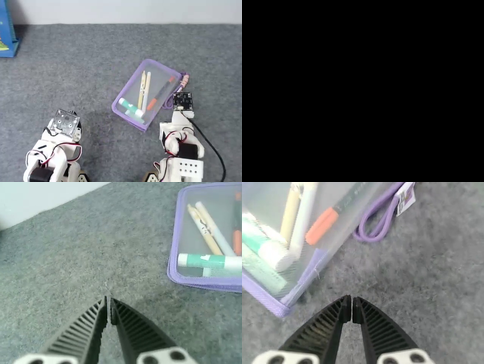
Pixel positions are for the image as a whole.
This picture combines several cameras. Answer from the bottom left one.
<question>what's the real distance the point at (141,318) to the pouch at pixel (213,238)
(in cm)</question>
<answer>24.0</answer>
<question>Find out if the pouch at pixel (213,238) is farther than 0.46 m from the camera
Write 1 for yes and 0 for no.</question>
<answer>0</answer>
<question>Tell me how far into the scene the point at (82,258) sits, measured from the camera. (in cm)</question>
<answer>33.6</answer>
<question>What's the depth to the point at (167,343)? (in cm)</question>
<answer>8.5</answer>
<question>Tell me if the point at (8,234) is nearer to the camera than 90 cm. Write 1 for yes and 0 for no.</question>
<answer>1</answer>
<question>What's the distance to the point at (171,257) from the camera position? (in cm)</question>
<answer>28.0</answer>
